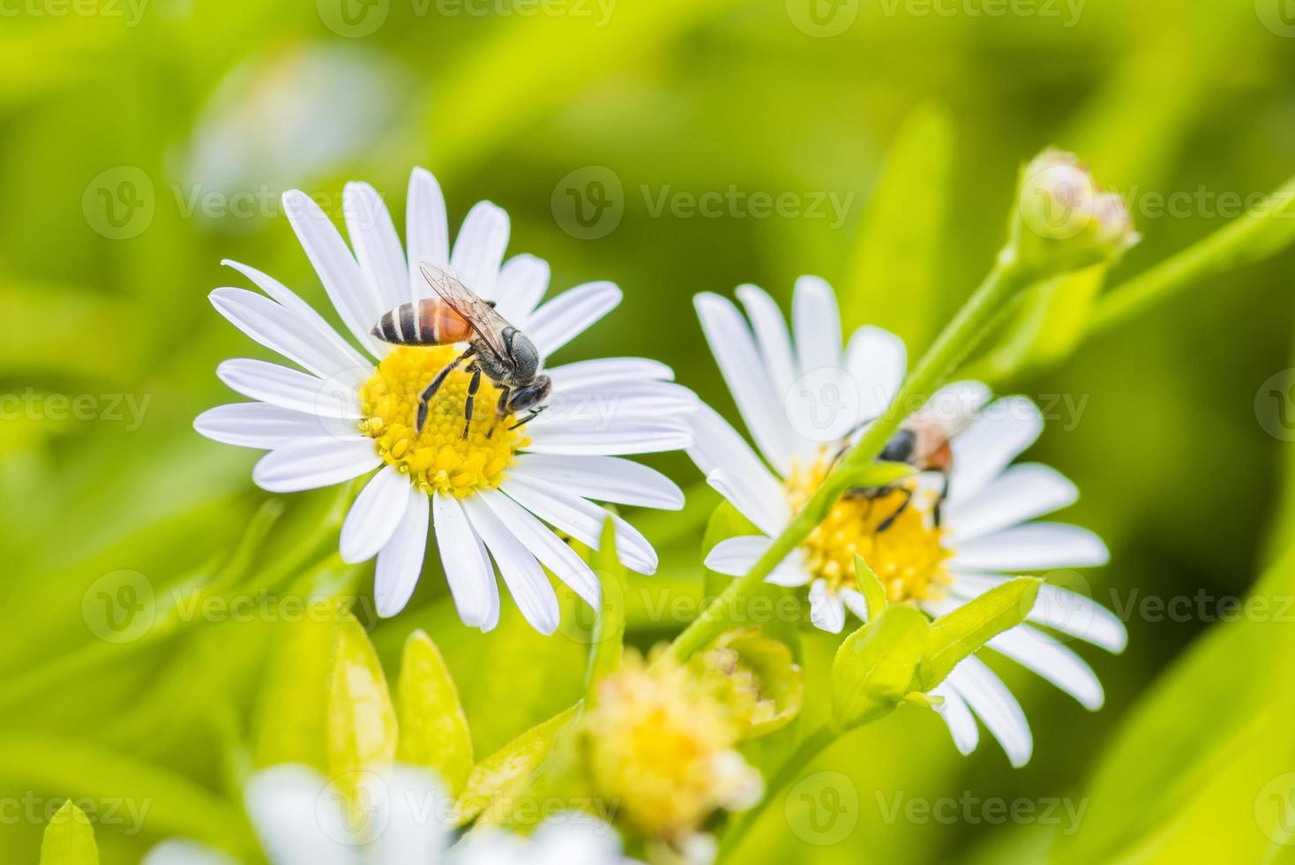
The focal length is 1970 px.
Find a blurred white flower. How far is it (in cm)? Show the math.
Location: (895, 518)
Endpoints: (697, 308), (1101, 697)
Size in the image = sqrt((1101 - 697)**2 + (697 - 308)**2) = 561 px
Real size ~ 2.8 cm
Depth = focal length * real size / size in the image = 1970 * 2.8 / 561 = 9.8 cm
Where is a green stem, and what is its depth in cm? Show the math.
Location: (865, 446)
Endpoints: (678, 659), (1017, 267)
Size in the image = sqrt((1017 - 678)**2 + (659 - 267)**2) = 518 px
Real size ~ 2.1 cm
Depth = focal length * real size / size in the image = 1970 * 2.1 / 518 = 8.0 cm
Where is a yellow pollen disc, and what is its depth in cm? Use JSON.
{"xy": [863, 537], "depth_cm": 10.0}
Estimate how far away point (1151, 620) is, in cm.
12.6
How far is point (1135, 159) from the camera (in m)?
0.13
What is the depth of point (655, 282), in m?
0.13
